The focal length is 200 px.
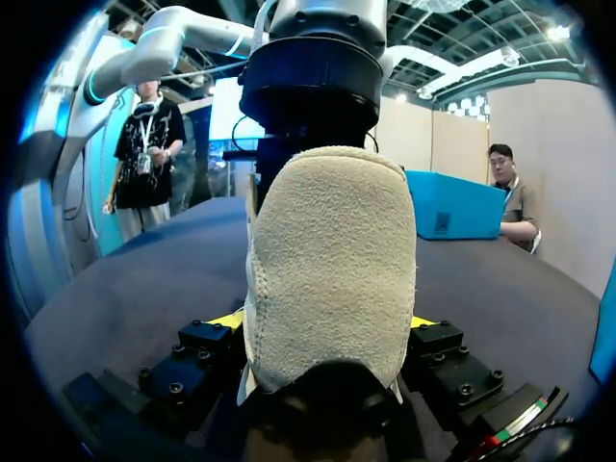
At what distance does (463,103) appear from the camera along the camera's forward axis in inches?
127.33

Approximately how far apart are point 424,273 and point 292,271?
242mm

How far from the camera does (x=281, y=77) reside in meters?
0.07

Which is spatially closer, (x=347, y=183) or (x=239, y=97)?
(x=347, y=183)

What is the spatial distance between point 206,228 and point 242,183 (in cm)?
176.8

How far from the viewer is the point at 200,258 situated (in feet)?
0.85

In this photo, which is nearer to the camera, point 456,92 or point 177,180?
point 177,180

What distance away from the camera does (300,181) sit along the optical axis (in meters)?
0.07

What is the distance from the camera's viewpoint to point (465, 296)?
0.19 m

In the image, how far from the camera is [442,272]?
0.25 m

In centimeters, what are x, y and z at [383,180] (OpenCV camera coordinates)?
(2.4, -2.1, 7.2)

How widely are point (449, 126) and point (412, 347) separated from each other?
274.0 centimetres

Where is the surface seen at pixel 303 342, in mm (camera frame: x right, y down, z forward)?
(-6, 36, 62)

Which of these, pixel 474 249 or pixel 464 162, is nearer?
pixel 474 249

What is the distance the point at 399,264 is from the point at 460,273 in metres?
0.25

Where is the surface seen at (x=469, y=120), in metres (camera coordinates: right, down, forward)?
(1.798, -1.412, 1.672)

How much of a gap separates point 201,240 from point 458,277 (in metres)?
0.43

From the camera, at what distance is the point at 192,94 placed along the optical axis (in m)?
2.03

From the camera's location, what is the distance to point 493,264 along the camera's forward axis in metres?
0.27

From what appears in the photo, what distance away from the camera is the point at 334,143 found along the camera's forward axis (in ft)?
0.37

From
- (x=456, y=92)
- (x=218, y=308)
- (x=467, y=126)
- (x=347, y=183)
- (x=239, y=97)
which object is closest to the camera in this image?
(x=347, y=183)

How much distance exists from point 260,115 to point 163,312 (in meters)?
0.19

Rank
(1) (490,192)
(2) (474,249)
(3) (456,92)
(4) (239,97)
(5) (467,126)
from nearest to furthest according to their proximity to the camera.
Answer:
(2) (474,249)
(1) (490,192)
(4) (239,97)
(5) (467,126)
(3) (456,92)
